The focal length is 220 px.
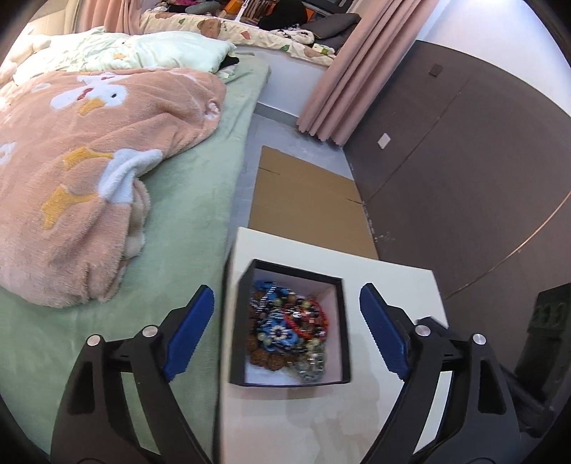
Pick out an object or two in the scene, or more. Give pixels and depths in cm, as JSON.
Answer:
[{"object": "box", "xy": [341, 321], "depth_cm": 21.2}, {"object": "bed", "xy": [200, 186], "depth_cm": 31.6}]

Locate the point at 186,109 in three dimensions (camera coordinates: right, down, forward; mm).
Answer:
(-192, -230, 346)

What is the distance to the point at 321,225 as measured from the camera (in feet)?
3.517

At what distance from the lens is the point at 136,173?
0.214 metres

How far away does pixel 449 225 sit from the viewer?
73.1 centimetres

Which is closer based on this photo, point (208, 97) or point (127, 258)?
point (127, 258)

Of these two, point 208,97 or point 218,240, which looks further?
point 208,97

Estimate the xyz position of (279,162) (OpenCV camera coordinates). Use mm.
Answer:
(-35, -398, 1260)

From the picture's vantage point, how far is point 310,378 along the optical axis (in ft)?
0.631

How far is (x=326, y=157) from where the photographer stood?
1.546 m

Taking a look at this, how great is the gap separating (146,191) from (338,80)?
4.830 feet

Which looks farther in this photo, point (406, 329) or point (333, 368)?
point (333, 368)

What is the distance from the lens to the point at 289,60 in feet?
4.003

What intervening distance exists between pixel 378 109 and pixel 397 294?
1.506m

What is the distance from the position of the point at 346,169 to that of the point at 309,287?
1.483 m

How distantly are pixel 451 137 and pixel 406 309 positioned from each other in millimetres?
919

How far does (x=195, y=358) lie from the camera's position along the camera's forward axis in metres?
0.180

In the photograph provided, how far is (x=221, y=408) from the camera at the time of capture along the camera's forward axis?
156 millimetres
